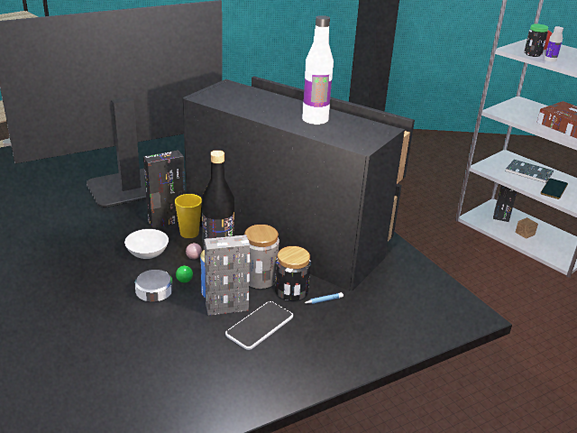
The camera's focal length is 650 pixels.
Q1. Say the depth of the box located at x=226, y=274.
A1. 1.39 m.

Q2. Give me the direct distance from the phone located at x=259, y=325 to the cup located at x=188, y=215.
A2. 0.39 m.

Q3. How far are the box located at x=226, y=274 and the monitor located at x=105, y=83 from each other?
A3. 0.68 m.

